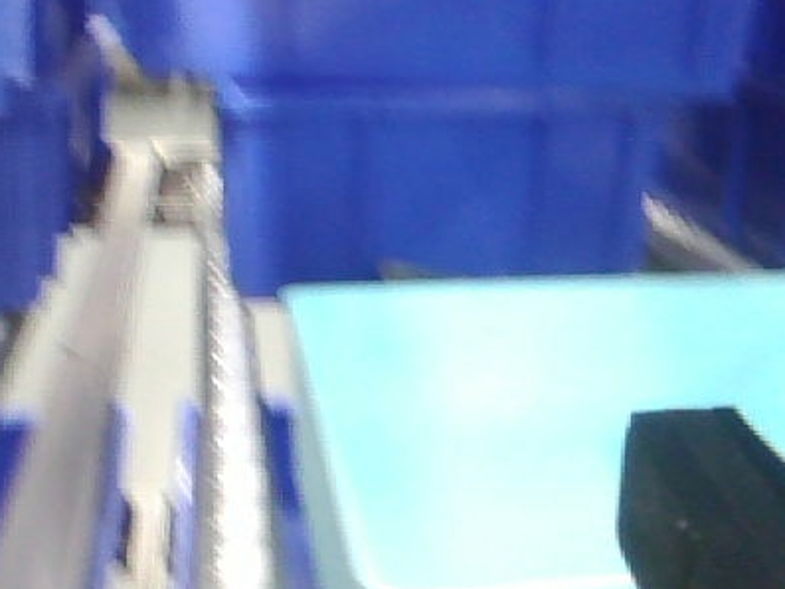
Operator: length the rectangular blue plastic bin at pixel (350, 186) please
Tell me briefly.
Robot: Roughly 311 mm.
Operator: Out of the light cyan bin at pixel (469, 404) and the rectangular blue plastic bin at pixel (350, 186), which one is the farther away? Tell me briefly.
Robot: The rectangular blue plastic bin is farther.
